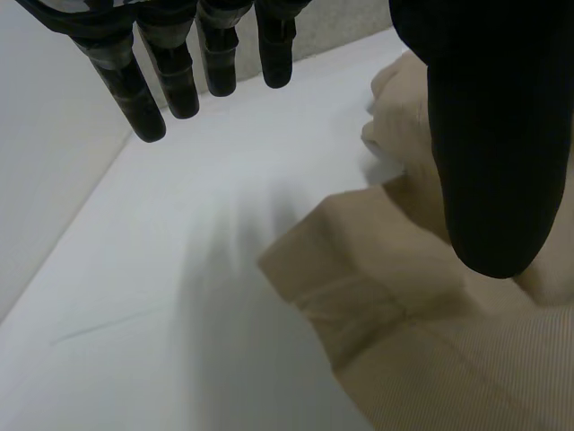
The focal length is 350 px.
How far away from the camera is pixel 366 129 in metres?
0.323

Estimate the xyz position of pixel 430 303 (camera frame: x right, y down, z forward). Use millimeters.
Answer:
(67, 40, 166)

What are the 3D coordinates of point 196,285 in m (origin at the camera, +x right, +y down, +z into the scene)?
(-0.060, 0.045, 0.233)

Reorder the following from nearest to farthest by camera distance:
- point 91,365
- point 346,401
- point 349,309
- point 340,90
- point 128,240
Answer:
point 346,401, point 349,309, point 91,365, point 128,240, point 340,90

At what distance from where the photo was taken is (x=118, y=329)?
22.5 centimetres

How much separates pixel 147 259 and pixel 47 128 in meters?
0.258

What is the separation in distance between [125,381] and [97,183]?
0.351 m

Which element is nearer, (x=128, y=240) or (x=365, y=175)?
(x=365, y=175)

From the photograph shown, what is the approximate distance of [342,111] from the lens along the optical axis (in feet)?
1.273

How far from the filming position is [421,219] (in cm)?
21.5

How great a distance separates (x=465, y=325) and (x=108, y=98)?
0.626 m

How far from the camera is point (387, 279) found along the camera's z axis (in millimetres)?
181

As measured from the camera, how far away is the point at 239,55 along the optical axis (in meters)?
0.639

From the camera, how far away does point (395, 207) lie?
0.744 feet

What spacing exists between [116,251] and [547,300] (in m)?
0.305

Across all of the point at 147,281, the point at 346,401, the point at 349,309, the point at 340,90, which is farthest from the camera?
the point at 340,90

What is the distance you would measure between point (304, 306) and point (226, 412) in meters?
0.062

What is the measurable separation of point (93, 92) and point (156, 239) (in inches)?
14.92

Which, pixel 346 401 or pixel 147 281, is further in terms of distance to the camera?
pixel 147 281

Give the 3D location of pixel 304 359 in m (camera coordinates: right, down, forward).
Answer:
(0.008, 0.067, 0.167)

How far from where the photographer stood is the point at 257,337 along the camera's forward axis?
0.185 meters

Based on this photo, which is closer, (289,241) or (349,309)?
(349,309)

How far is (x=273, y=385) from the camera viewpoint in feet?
0.530
